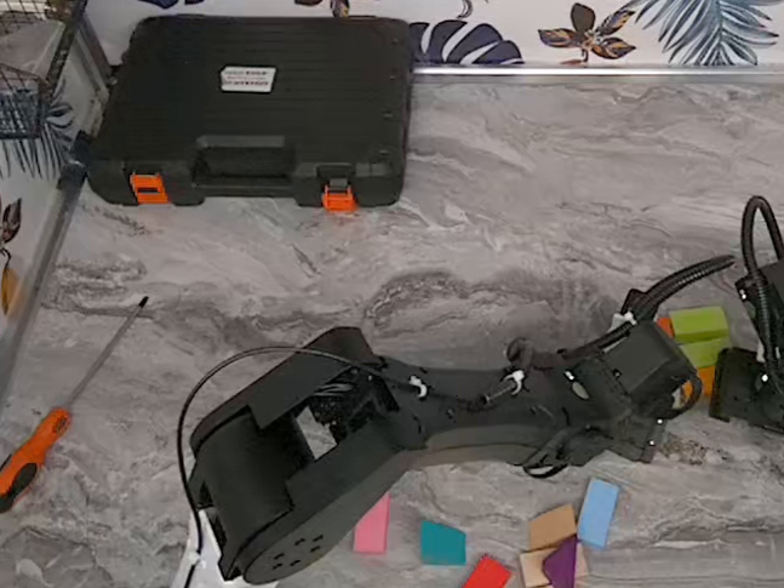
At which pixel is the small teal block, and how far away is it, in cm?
(442, 543), 85.7 cm
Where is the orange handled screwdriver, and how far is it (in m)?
(10, 481), 0.865 m
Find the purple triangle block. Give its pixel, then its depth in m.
(560, 563), 0.809 m
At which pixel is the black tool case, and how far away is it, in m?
(221, 112), 1.118 m
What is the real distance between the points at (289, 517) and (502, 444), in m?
0.177
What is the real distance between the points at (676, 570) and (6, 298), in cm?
80.3
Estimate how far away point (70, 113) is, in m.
1.220
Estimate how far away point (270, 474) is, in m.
0.505
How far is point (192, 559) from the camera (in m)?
0.547
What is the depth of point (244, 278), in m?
1.043
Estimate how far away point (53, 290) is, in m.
1.028
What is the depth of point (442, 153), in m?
1.154
